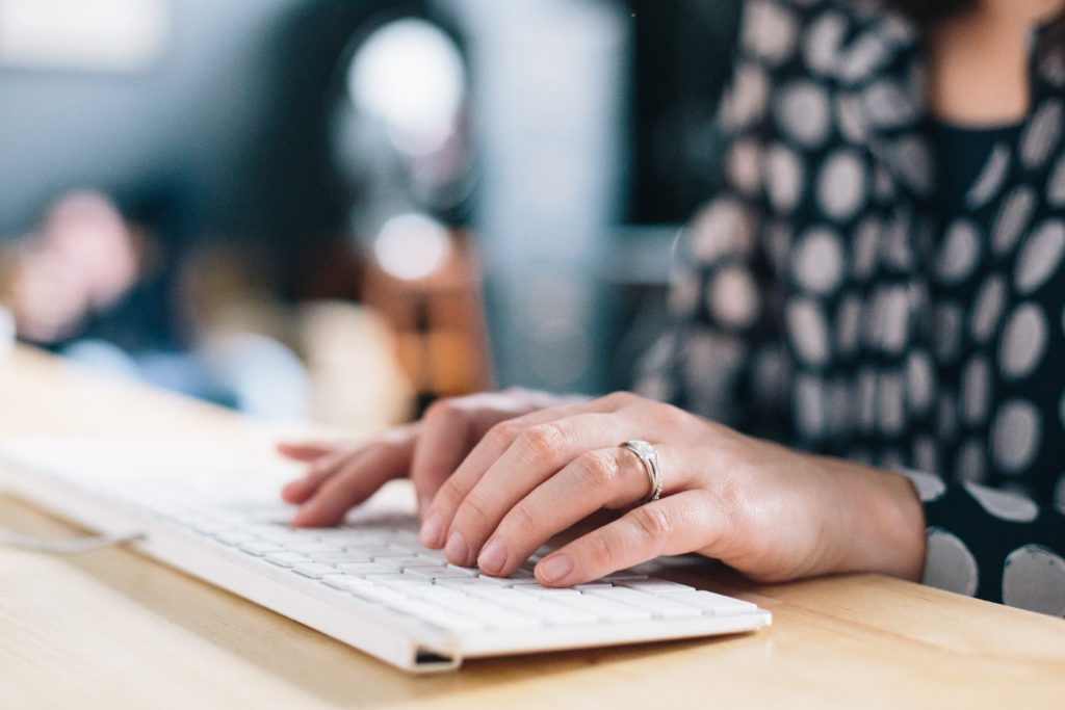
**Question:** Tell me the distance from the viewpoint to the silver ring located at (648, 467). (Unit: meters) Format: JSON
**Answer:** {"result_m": 0.456}

